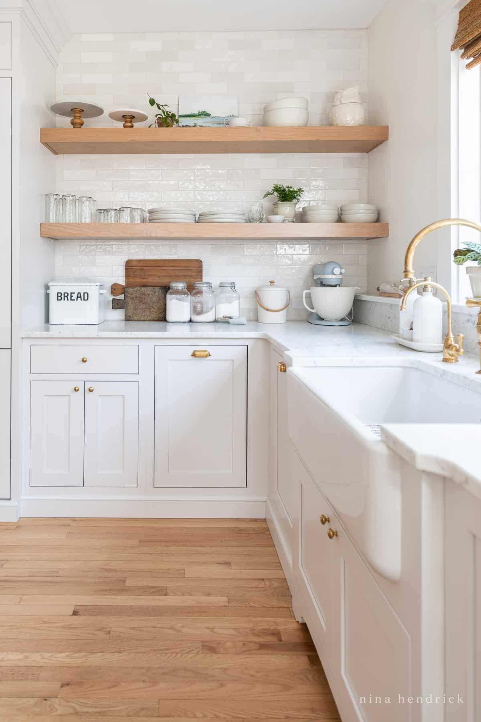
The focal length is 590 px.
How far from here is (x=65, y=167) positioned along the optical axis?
361 cm

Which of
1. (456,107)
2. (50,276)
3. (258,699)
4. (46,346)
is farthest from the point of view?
(50,276)

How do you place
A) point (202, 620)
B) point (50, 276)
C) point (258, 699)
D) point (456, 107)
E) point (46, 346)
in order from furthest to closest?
1. point (50, 276)
2. point (46, 346)
3. point (456, 107)
4. point (202, 620)
5. point (258, 699)

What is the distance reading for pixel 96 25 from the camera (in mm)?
3451

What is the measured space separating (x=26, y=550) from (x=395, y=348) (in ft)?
5.89

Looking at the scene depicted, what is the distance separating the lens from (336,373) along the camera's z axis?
1.94 meters

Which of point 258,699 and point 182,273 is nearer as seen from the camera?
point 258,699

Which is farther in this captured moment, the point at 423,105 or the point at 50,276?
the point at 50,276

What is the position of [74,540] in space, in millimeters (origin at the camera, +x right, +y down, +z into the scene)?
(-759, 819, 2707)

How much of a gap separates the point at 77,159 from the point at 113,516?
2.13m

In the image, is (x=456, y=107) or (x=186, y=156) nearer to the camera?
(x=456, y=107)

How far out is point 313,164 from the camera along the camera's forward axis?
11.9 feet

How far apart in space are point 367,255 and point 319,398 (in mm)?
2504

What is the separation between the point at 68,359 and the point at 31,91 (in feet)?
4.69

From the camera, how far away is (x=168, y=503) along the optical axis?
2980 millimetres

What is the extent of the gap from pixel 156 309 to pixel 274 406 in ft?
3.84

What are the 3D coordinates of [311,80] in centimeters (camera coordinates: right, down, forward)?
(43, -170, 360)

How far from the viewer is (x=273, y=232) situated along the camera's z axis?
3311 millimetres

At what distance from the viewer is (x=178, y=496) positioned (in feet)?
9.78

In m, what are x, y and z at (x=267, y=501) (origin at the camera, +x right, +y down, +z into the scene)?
(0.13, 0.70, 2.94)

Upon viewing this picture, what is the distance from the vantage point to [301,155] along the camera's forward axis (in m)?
3.61

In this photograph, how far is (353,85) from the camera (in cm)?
360

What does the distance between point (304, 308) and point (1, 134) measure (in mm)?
1919
